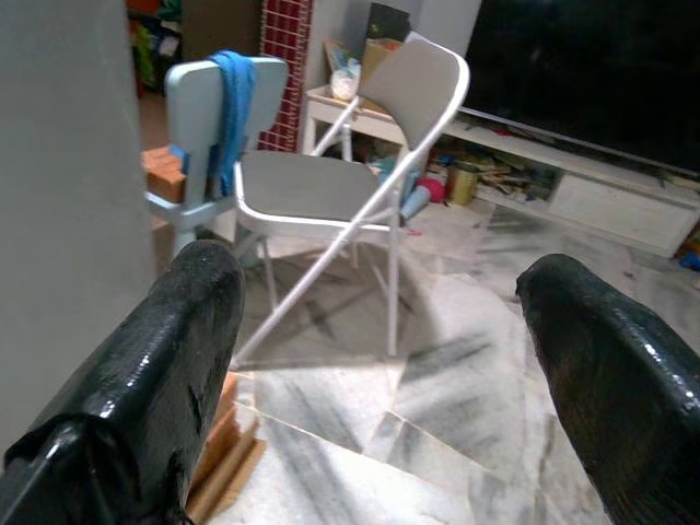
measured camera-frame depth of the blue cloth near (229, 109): 967 mm
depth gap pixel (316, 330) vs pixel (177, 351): 1135 mm
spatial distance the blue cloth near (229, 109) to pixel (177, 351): 991 mm
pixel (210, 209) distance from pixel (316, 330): 418 mm
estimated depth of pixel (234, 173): 1017 mm
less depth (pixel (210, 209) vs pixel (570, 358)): pixel (570, 358)
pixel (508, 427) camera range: 1037 mm
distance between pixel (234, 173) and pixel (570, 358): 1007 mm
